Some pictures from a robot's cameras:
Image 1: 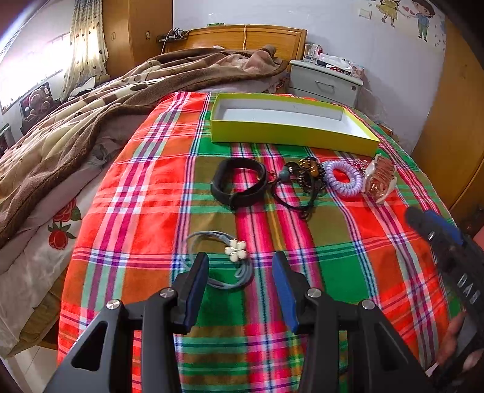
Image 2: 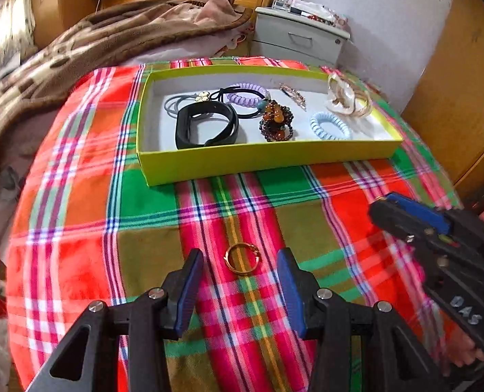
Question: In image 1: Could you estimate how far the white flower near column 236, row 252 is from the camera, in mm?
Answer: 135 millimetres

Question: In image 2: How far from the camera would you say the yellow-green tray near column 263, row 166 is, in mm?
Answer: 165 millimetres

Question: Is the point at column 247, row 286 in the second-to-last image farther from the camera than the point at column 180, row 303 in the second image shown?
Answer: Yes

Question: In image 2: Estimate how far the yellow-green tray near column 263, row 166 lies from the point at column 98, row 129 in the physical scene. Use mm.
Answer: 175 millimetres

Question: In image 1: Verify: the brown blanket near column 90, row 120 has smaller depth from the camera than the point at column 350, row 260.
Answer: No

